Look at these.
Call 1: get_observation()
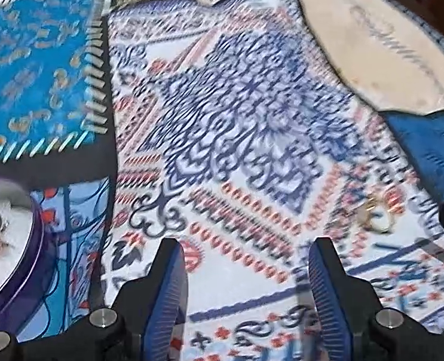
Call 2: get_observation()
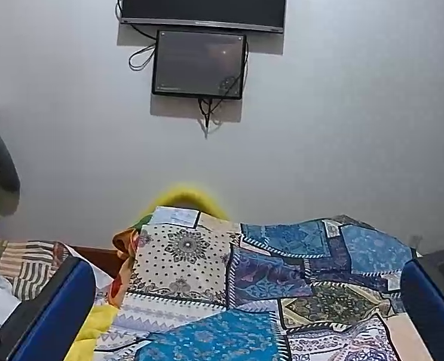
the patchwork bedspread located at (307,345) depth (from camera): 21 inches
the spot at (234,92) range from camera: 62 inches
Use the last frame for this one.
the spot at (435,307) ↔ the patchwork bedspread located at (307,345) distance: 19 inches
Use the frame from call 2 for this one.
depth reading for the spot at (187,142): 66 inches
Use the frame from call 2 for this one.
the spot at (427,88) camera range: 66 inches
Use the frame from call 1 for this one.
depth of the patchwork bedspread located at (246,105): 7 inches
